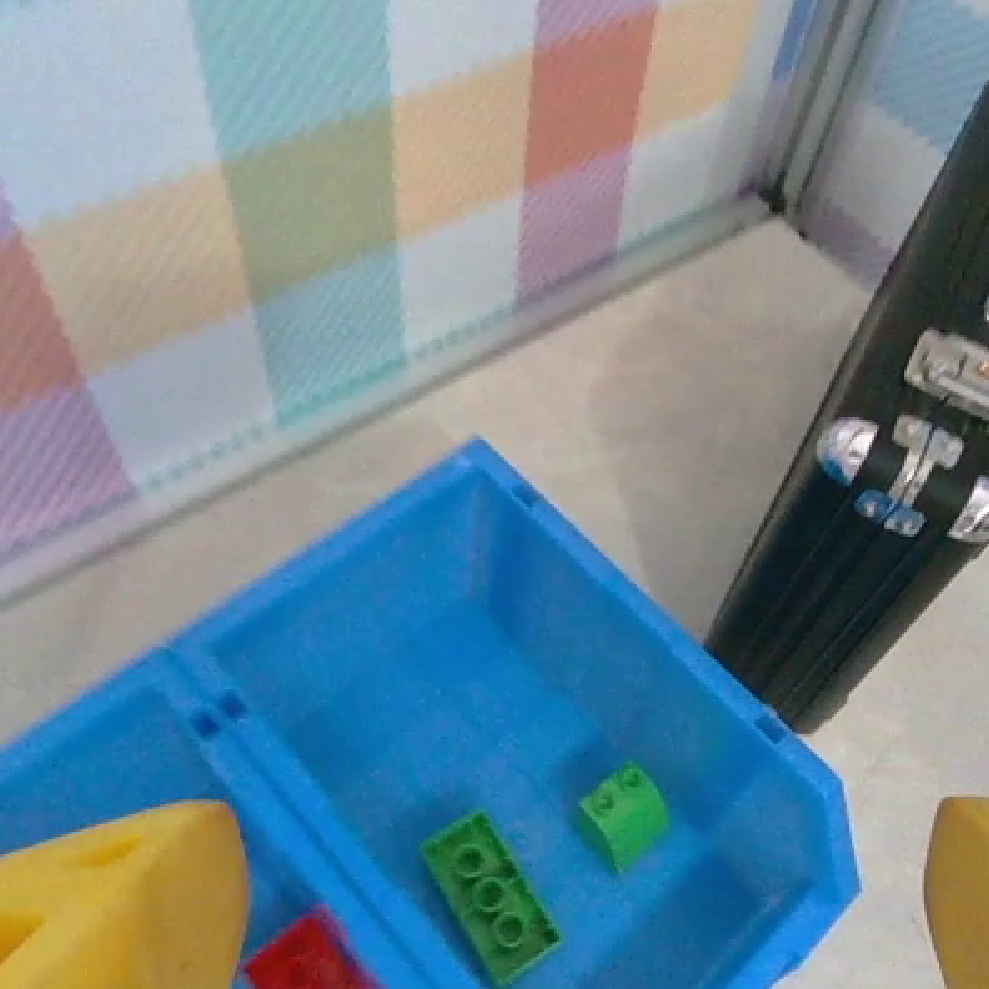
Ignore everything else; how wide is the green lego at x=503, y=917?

Approximately 3.1 cm.

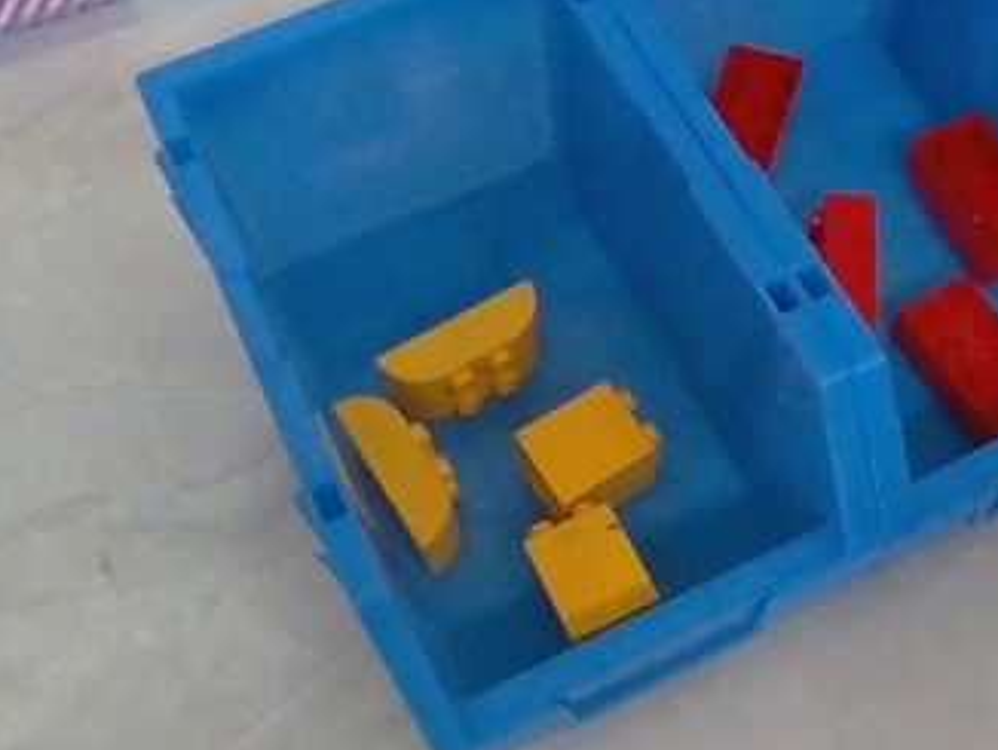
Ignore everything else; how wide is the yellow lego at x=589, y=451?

Approximately 4.6 cm.

